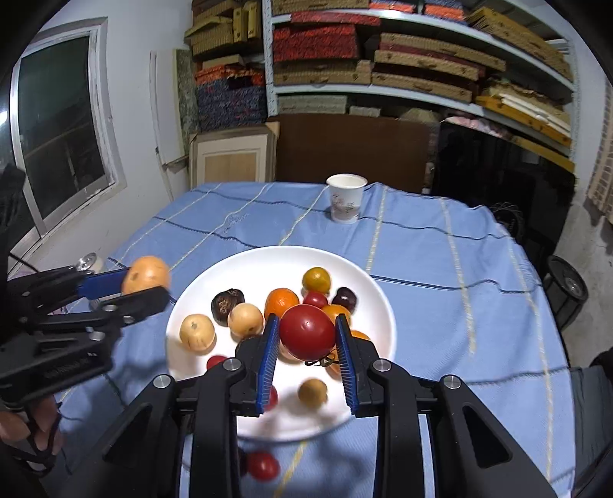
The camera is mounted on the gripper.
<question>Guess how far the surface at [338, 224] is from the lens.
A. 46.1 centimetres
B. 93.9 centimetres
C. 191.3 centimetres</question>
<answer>A. 46.1 centimetres</answer>
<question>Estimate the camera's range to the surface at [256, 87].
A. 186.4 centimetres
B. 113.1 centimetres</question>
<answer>B. 113.1 centimetres</answer>
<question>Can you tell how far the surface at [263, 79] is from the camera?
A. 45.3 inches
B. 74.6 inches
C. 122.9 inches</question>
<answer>A. 45.3 inches</answer>
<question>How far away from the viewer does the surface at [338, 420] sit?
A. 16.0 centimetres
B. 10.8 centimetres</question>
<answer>A. 16.0 centimetres</answer>
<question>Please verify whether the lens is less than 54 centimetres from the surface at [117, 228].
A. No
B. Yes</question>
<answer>A. No</answer>
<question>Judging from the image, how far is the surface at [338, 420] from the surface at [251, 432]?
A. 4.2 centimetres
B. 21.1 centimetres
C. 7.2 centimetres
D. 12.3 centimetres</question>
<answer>C. 7.2 centimetres</answer>
